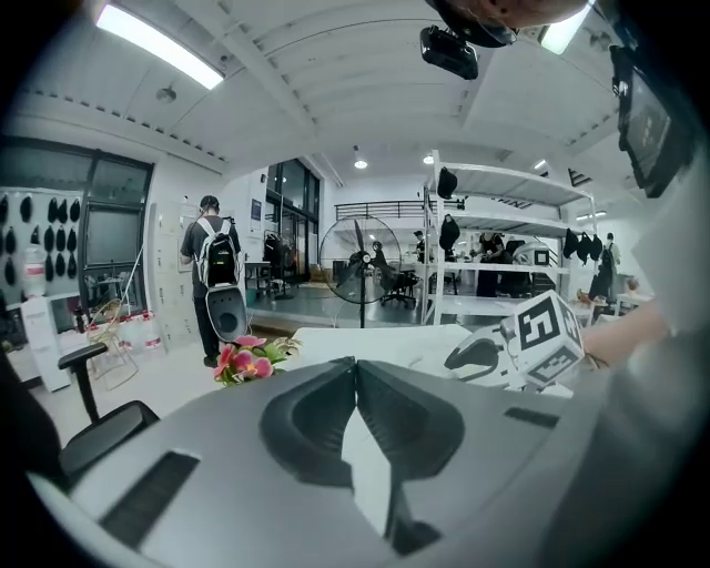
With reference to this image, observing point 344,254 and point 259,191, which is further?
point 259,191

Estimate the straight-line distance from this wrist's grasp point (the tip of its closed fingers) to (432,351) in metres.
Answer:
0.470

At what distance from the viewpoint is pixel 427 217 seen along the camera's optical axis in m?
1.730

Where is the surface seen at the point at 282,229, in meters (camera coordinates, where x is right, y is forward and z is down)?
(-2.111, 4.600, -1.507)

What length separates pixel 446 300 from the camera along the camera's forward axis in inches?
61.46

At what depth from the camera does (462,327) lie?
0.641 meters

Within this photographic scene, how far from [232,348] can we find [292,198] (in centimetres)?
585.4

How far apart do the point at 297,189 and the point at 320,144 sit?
154.05 inches

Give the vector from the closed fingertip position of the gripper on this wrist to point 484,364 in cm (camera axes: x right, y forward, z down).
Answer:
(18.8, 9.0, 7.4)

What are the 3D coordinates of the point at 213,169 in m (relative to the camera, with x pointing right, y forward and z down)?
(-2.369, 2.010, -1.876)

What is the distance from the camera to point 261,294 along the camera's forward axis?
3501 millimetres

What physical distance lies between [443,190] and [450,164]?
0.897 ft

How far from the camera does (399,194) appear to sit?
6.742 meters

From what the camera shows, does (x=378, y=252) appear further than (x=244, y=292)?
No

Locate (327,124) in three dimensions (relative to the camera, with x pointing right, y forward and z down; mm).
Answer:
(-350, 1742, -2074)

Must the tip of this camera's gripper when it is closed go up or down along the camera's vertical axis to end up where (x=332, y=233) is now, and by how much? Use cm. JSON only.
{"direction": "up", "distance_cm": 45.9}

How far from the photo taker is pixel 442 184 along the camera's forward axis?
1126 mm

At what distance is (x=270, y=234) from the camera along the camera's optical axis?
3719 millimetres

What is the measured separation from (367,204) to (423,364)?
767.7cm

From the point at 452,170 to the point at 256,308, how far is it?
3.107 metres

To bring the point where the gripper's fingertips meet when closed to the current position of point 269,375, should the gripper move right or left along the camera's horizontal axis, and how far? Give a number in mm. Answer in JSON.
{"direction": "left", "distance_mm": 133}

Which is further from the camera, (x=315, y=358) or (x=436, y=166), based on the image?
(x=436, y=166)

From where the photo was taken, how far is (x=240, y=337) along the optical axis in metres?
0.218

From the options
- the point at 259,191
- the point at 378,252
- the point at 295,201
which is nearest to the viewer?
the point at 378,252

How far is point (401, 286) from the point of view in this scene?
278.8 cm

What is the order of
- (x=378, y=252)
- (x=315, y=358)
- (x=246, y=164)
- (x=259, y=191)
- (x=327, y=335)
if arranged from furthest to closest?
(x=259, y=191)
(x=246, y=164)
(x=378, y=252)
(x=327, y=335)
(x=315, y=358)

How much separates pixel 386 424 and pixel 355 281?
1.399 m
